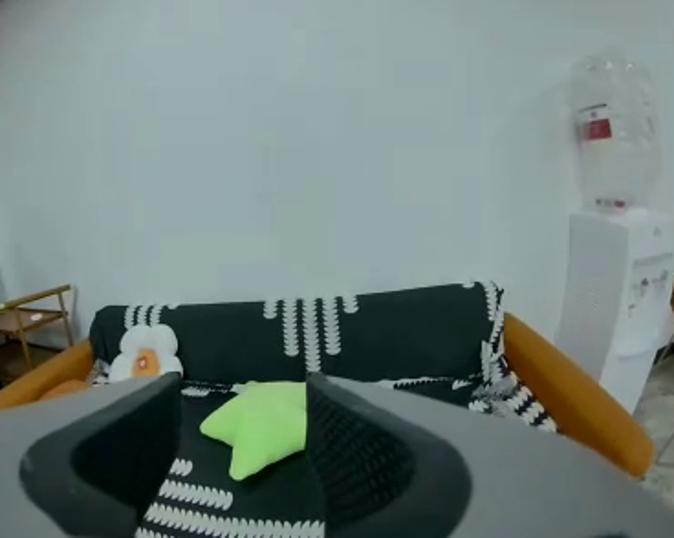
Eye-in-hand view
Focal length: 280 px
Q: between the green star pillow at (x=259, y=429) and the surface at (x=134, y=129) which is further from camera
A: That would be the surface at (x=134, y=129).
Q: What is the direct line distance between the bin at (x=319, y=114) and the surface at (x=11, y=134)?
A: This photo doesn't show any bin.
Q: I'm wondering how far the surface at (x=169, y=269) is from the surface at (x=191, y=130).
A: I'd say 20.4 inches.
